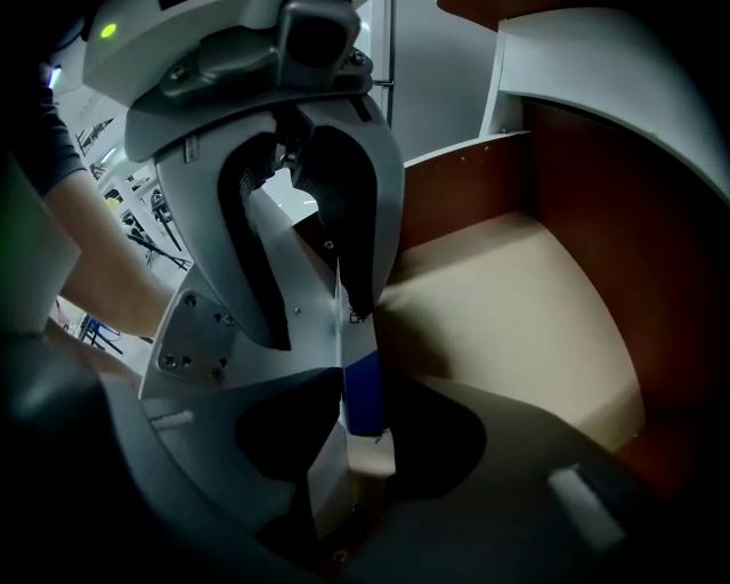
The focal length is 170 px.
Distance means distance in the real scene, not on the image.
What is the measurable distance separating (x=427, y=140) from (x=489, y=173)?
1.321ft

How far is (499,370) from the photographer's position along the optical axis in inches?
4.40

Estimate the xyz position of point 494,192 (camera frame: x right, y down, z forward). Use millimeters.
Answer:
(146, -105, 154)

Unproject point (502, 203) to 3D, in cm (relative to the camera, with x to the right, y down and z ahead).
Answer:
(16.6, -9.9, 16.5)

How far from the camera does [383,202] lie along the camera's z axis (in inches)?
3.95

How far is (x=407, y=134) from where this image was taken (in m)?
0.38

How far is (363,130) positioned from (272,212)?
0.396 feet

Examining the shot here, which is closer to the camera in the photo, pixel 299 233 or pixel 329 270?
pixel 299 233

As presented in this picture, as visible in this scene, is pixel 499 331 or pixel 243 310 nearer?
pixel 243 310

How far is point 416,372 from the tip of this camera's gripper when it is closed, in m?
0.07

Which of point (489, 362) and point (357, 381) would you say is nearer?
point (357, 381)

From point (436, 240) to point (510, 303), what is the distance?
115 mm

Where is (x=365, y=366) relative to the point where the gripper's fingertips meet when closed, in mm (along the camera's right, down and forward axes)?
(7, -11, -23)

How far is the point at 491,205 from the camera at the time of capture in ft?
0.55

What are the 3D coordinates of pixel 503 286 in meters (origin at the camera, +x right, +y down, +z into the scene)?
(0.134, 0.001, 0.142)

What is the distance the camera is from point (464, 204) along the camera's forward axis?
168 mm

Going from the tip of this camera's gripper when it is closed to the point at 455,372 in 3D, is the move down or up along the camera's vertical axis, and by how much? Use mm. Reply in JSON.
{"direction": "down", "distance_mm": 21}

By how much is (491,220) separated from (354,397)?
0.783 ft

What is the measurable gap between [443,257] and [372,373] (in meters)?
0.16

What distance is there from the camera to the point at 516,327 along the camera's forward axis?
0.394 ft

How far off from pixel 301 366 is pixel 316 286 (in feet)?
0.30

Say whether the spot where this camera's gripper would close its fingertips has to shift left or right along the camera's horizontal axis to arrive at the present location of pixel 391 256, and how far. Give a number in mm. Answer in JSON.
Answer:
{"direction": "right", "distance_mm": 24}

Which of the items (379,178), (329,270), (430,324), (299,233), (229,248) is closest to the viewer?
(229,248)

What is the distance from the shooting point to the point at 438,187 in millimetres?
154

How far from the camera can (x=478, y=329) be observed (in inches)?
5.37

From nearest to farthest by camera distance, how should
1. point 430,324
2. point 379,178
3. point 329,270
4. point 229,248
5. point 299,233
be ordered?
point 229,248
point 379,178
point 430,324
point 299,233
point 329,270

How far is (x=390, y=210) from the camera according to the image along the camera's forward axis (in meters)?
0.10
